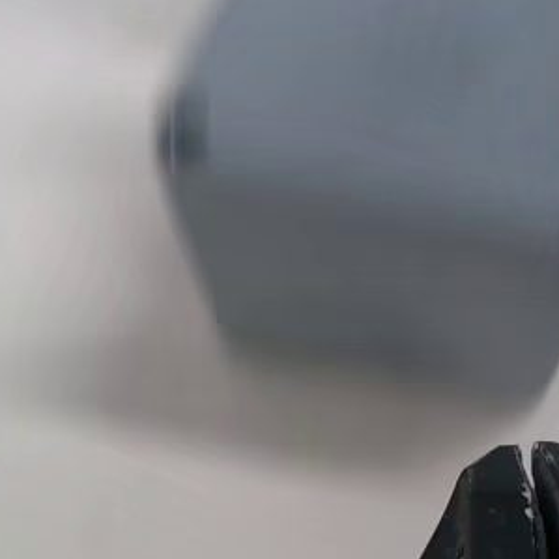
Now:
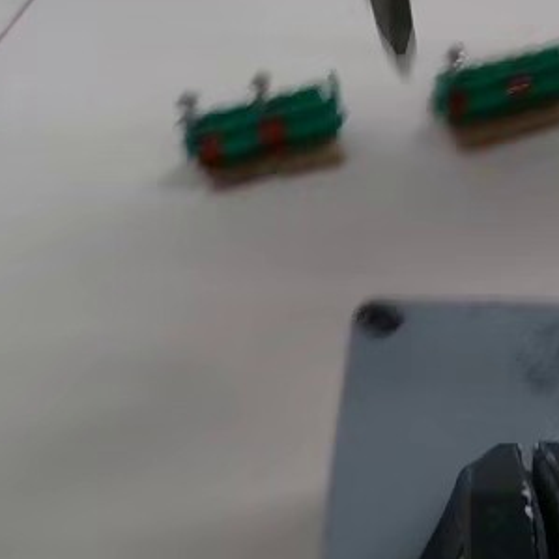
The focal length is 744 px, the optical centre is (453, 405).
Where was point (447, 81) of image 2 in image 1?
out of view
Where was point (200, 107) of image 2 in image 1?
out of view
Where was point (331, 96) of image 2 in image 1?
out of view
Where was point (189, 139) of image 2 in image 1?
out of view
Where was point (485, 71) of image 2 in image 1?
out of view
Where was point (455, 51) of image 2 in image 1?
out of view
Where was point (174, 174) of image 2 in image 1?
out of view
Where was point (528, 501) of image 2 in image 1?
on the gripper
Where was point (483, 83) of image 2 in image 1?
out of view
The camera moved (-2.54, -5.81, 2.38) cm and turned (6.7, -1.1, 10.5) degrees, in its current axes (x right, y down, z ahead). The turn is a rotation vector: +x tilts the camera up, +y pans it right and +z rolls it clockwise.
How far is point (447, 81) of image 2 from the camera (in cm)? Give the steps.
Same point in image 1: out of view, so can't triangulate
Estimated depth: about 23.0 cm
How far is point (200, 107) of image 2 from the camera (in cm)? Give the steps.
Same point in image 1: out of view, so can't triangulate
Estimated depth: about 24.7 cm
